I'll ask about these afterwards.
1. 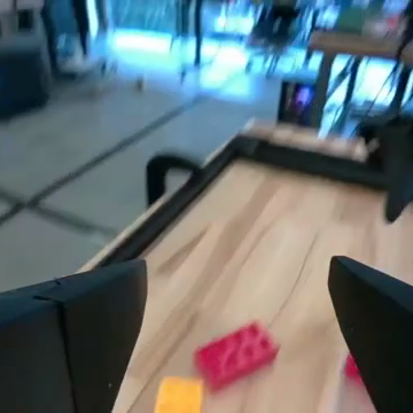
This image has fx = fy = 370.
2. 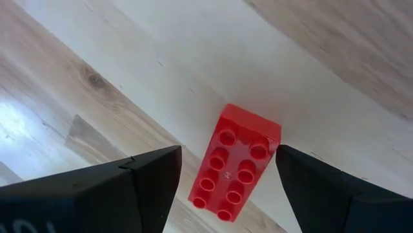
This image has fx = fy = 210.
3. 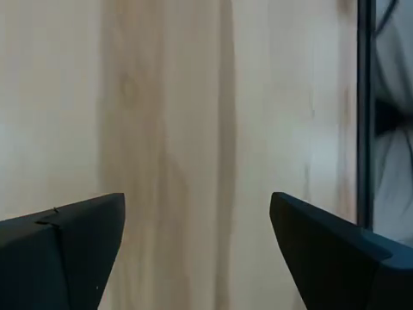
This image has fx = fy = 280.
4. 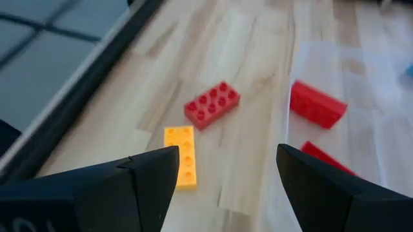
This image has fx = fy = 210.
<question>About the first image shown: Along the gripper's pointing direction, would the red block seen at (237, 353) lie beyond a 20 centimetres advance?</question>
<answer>no</answer>
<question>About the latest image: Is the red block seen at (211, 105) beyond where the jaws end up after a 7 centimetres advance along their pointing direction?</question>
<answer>yes</answer>
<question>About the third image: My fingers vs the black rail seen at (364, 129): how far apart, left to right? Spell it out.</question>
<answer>seventeen centimetres to the right</answer>
